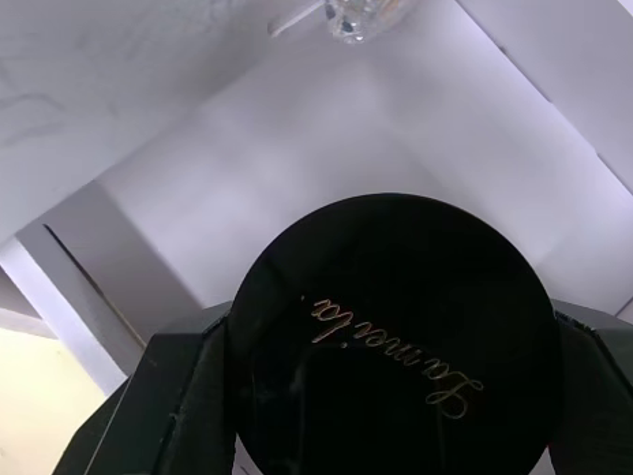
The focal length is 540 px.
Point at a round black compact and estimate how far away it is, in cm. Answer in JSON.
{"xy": [394, 374], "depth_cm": 7.9}
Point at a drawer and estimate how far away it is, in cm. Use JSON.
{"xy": [531, 101], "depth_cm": 16.4}
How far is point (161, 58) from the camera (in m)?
0.081
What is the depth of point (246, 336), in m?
0.079
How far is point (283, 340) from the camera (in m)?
0.079
